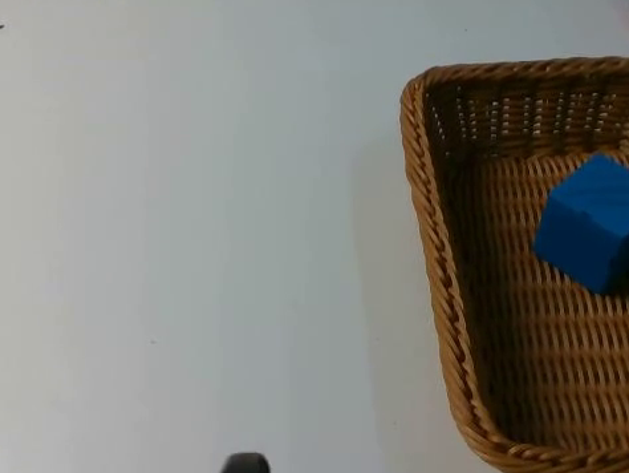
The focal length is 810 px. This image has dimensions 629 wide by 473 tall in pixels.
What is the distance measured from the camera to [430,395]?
457 millimetres

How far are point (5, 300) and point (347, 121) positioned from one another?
0.914 ft

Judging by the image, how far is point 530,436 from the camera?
0.43 meters

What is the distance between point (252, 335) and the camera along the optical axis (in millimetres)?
489

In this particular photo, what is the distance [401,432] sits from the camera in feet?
1.45

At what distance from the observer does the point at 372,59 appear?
0.68 m

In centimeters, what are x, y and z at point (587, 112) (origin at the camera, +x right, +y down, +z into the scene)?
(18.6, -8.4, 56.8)

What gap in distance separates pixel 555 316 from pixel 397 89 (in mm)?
247

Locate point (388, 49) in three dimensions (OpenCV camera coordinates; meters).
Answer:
(0.061, -0.155, 0.690)

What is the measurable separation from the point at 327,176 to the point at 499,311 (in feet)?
0.55

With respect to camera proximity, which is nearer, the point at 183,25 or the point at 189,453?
the point at 189,453

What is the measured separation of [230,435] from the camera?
17.39 inches

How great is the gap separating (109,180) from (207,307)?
0.14m

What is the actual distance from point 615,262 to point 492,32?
0.30 metres

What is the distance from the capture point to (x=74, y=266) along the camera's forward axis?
53.0 centimetres

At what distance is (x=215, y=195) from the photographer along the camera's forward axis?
1.883 feet

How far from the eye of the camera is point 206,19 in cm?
72.9

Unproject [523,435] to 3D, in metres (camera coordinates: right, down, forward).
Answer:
(0.111, 0.105, 0.430)

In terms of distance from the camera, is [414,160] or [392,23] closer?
[414,160]

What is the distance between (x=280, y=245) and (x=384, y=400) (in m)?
0.14

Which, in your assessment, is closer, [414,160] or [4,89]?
[414,160]
